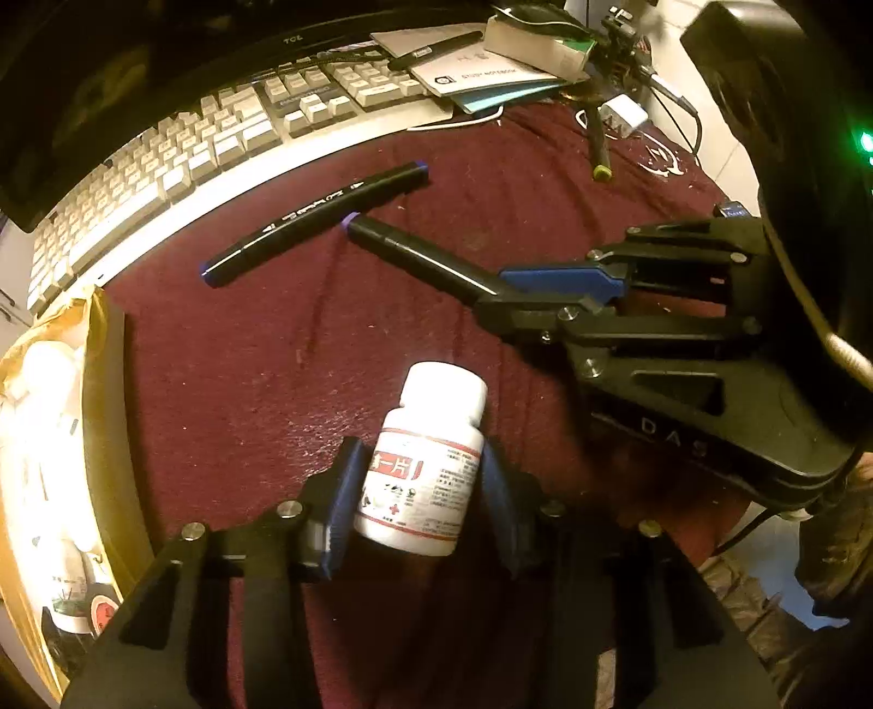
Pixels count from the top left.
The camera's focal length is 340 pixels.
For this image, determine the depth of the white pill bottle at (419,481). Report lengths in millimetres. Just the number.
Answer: 90
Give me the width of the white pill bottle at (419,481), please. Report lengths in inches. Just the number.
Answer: 1.3
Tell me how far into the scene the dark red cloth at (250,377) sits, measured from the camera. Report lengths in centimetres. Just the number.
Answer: 14.0
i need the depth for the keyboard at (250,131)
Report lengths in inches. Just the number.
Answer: 7.3
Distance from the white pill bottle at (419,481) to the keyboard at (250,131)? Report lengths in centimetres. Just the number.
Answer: 25.8
